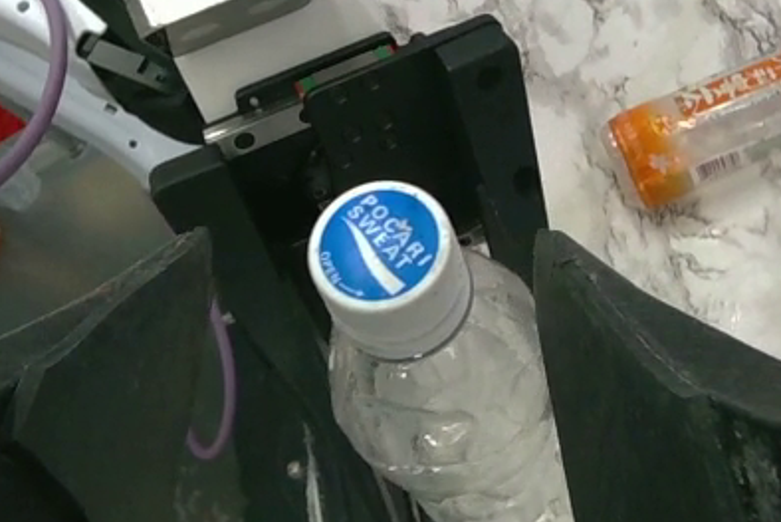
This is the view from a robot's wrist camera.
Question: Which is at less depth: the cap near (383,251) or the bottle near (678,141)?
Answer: The cap.

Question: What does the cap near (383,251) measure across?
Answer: 1.1 in.

